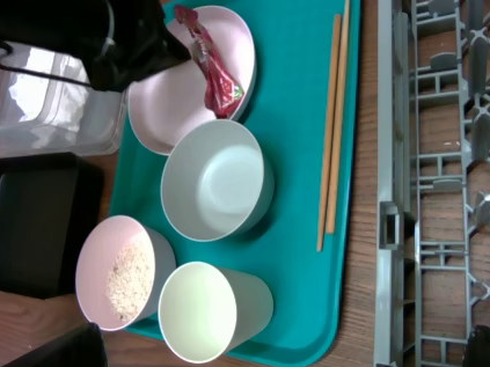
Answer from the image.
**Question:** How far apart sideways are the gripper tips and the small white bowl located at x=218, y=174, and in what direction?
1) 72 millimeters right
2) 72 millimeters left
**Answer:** 2

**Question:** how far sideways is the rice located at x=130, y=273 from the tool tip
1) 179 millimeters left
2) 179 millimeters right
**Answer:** 1

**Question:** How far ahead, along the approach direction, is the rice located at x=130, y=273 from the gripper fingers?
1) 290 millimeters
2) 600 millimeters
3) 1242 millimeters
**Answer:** 1

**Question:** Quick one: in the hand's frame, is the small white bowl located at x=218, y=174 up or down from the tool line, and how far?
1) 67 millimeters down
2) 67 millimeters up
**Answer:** 1

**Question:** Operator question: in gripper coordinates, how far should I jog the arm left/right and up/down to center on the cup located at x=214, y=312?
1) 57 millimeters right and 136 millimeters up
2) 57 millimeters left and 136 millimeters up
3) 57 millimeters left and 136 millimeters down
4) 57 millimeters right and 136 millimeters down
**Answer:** 3

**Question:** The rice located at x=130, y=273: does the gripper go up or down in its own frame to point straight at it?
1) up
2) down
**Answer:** 2

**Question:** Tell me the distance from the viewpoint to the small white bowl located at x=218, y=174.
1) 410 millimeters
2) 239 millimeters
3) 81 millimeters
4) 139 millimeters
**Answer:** 1

